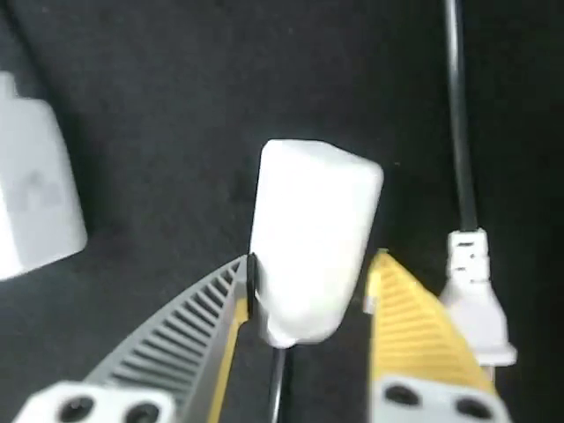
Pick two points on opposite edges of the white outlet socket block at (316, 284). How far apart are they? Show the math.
Physical size ≈ 3.1 cm
Endpoints: (248, 276), (354, 289)
Size in pixels = √((354 − 248)² + (289 − 276)²) = 107 px
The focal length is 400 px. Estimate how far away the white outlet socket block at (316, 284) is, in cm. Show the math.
Depth = focal length × physical size / size in pixels = 400 × 3.1 / 107 = 11.6 cm
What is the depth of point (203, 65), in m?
0.119
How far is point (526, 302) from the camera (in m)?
0.126
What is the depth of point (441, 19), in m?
0.112
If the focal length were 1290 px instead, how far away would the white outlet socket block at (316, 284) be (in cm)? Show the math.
Depth = focal length × physical size / size in pixels = 1290 × 3.1 / 107 = 37.4 cm
